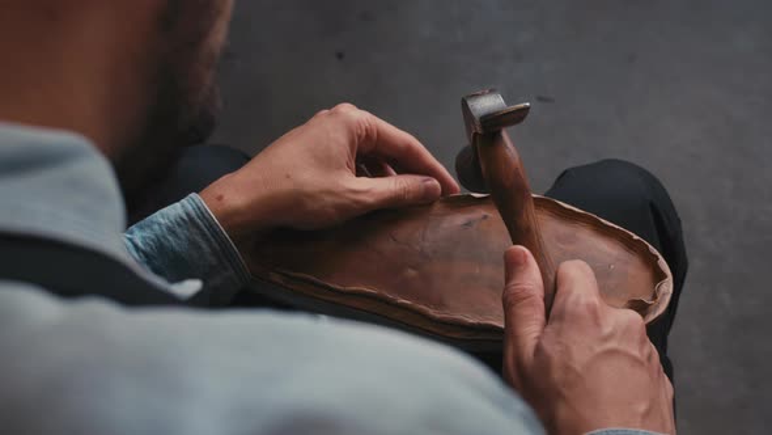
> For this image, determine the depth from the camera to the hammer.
The distance between the camera and the hammer comes out to 0.734 metres.
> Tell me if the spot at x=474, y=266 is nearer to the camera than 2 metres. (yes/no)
Yes
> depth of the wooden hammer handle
The range from the camera to the wooden hammer handle is 0.738 metres.
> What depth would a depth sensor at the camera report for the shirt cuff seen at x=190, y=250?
Along the camera's viewing axis, the shirt cuff seen at x=190, y=250 is 0.742 metres out.
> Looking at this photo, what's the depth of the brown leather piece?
In camera coordinates, the brown leather piece has a depth of 0.761 metres.
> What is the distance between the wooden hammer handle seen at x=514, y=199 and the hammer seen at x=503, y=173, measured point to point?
distance from the wooden hammer handle seen at x=514, y=199 to the hammer seen at x=503, y=173 is roughly 0.020 metres
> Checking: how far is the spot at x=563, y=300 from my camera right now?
The camera sees the spot at x=563, y=300 at a depth of 0.687 metres.
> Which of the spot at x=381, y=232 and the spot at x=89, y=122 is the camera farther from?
Given the spot at x=381, y=232 and the spot at x=89, y=122, the farther one from the lens is the spot at x=381, y=232.
